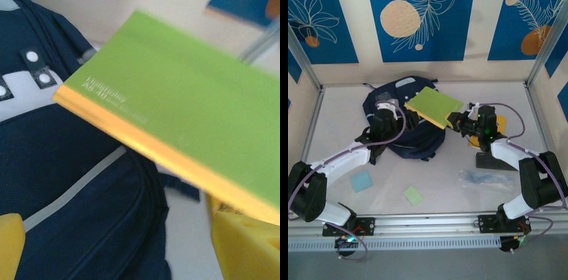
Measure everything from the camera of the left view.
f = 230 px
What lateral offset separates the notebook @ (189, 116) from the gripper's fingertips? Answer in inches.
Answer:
Right 2.0 inches.
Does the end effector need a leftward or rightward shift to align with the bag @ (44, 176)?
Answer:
Left.
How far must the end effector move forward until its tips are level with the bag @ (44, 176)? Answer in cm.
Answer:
11.4 centimetres.
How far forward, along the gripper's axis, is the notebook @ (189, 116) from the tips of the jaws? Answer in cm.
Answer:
8.3 centimetres.
